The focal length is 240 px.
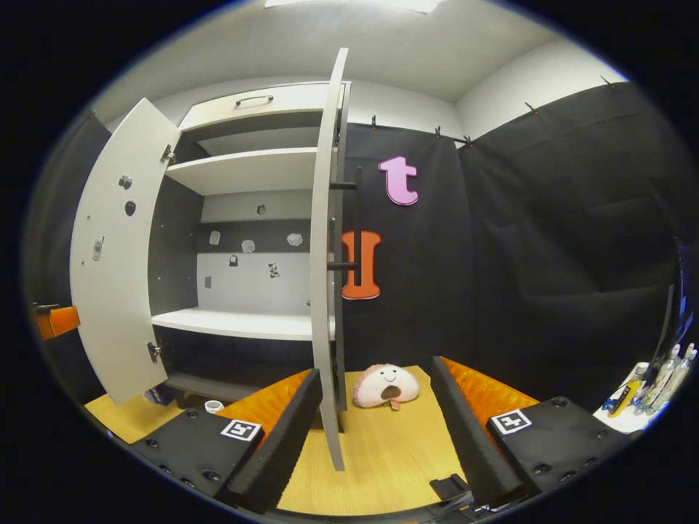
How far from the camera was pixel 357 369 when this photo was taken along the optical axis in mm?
926

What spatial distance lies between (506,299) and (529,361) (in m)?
0.354

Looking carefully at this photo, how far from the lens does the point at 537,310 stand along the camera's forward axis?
70.9 centimetres

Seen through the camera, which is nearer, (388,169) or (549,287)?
(549,287)

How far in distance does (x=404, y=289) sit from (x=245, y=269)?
64.6 centimetres

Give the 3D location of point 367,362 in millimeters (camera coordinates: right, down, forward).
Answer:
(72, 499, 932)

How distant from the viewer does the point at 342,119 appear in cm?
50.4

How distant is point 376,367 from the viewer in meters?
0.700

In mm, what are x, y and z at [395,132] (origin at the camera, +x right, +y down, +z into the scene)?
(232, -793, 1046)

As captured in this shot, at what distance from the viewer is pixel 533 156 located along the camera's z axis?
684mm

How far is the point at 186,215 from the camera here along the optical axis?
0.622m

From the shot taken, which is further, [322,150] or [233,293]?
[233,293]

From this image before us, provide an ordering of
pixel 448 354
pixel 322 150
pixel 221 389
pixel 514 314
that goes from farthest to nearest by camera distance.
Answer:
pixel 448 354
pixel 514 314
pixel 221 389
pixel 322 150

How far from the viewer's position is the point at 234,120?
490mm

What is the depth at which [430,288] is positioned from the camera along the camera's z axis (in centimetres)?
98.7

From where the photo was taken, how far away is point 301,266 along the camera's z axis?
2.434 ft

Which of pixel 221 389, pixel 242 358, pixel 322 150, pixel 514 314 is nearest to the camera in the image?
pixel 322 150

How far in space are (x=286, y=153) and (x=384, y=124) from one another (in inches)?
40.89

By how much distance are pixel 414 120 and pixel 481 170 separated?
0.693 metres

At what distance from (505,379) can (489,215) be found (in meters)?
0.944

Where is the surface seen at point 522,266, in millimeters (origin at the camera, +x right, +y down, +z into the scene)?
(747, 18, 805)

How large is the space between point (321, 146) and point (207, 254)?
2.242ft

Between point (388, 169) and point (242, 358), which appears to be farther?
point (388, 169)
